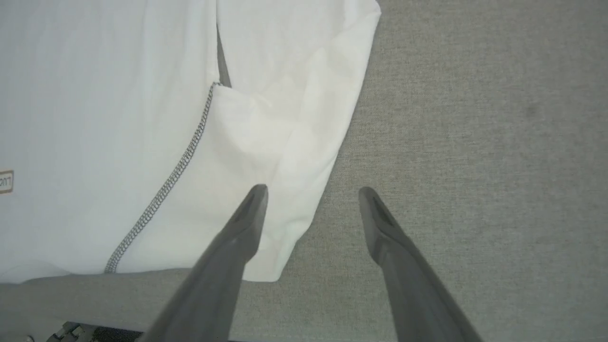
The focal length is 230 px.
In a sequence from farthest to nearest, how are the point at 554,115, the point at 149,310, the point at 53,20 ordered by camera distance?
the point at 53,20
the point at 149,310
the point at 554,115

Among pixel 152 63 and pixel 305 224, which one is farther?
pixel 152 63

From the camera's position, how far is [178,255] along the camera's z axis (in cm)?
16.9

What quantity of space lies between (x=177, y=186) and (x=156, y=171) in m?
0.02

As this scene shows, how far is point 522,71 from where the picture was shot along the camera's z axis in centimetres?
14.9

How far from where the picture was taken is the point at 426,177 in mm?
150

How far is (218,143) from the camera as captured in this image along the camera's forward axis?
6.64 inches

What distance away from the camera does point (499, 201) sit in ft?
0.47

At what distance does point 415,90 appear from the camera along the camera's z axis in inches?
6.13

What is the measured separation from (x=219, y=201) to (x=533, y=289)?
211 millimetres

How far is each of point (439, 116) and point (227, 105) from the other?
0.14 meters

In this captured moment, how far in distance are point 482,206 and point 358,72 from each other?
0.12 metres

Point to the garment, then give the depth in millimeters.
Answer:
(142, 118), 181 millimeters

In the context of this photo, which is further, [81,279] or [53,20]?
[53,20]

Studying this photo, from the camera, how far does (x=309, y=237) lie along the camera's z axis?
159 millimetres

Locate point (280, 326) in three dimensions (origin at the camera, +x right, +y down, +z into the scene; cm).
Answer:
(-1.7, 10.7, 15.8)

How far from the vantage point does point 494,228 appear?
0.470 ft

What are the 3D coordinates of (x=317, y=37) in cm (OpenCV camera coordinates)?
(0.9, -9.6, 16.8)
